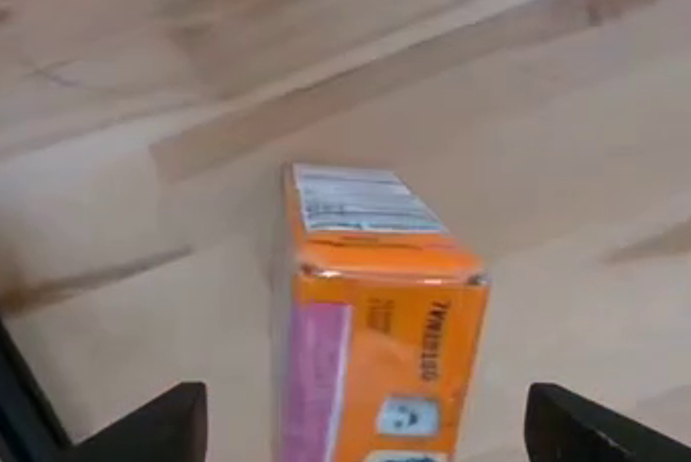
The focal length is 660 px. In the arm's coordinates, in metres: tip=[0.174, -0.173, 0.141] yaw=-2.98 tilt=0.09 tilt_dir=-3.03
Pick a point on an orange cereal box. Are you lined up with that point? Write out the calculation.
Orange cereal box: pixel (374, 381)
Going straight down, the gripper lands at: (349, 336)
Offset right in the image ≈ 0.006 m
Offset up in the image ≈ -0.011 m
Image right, in the arm's axes = (cos(yaw), sin(yaw)) = (cos(-2.98), sin(-2.98)) = (-0.987, -0.161)
Image up, in the arm's axes = (-sin(yaw), cos(yaw)) = (0.161, -0.987)
Move = offset right × image right + offset up × image up = 0.006 × (-0.987, -0.161) + (-0.011) × (0.161, -0.987) = (-0.008, 0.010) m
Goal = tip + move = (0.174, -0.173) + (-0.008, 0.010) = (0.166, -0.163) m
Distance to move = √((-0.008)² + 0.010²) = 0.013 m
Lined up (within 0.02 m)? 0.013 < 0.02, so yes
